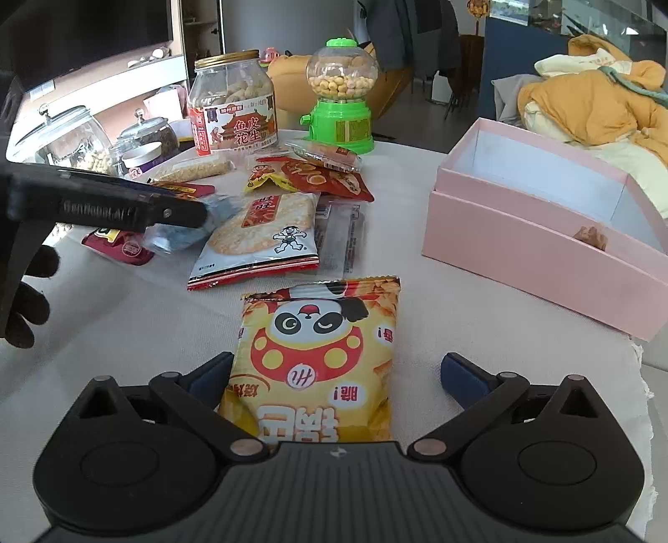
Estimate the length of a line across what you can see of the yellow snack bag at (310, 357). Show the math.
True size ≈ 6.8 cm
Endpoints: (236, 353), (392, 363)
Apparent size = sqrt((392 - 236)^2 + (363 - 353)^2) = 156 px
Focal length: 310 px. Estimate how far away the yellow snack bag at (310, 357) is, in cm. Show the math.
Depth = focal length * true size / apparent size = 310 * 6.8 / 156 = 13.5 cm
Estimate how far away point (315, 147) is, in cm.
27.3
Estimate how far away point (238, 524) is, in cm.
3.5
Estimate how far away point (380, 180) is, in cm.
30.6
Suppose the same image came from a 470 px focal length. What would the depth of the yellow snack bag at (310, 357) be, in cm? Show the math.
Depth = focal length * true size / apparent size = 470 * 6.8 / 156 = 20.5 cm
